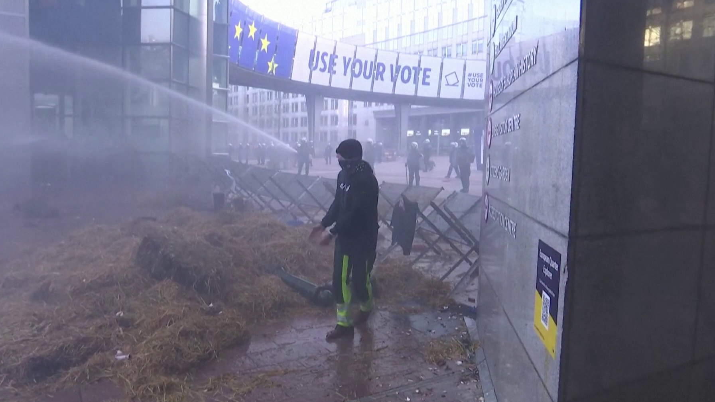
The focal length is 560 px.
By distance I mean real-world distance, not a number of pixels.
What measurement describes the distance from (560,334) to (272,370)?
9.44 feet

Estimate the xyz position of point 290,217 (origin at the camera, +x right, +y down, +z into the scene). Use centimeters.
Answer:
(-151, 37, 1268)

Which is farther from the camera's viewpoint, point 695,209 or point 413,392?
point 413,392

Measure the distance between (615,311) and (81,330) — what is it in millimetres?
4377

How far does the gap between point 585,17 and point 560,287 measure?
1.09 m

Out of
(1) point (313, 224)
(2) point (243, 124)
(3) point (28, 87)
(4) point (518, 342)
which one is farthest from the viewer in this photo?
(2) point (243, 124)

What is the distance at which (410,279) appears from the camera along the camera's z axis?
740cm

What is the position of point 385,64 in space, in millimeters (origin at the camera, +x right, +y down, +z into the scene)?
(1708, -8495, 34927)

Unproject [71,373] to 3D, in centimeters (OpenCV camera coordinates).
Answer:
(-217, 131, 428)

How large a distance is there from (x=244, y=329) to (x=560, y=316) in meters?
3.66

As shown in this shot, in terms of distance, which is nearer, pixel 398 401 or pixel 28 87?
pixel 398 401

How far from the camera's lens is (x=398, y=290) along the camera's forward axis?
7.09m

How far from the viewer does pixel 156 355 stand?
4451mm

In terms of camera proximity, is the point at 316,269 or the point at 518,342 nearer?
the point at 518,342

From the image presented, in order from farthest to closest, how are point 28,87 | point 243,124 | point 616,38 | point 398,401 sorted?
point 243,124
point 28,87
point 398,401
point 616,38

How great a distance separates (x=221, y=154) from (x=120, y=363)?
1647 cm

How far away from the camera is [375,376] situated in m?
4.51

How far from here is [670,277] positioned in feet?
8.27

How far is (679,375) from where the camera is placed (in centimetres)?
269

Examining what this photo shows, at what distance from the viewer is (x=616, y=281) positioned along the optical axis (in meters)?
2.35

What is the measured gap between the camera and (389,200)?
9794 millimetres

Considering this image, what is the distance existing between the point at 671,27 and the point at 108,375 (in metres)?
4.32

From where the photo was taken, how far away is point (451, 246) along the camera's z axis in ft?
26.7
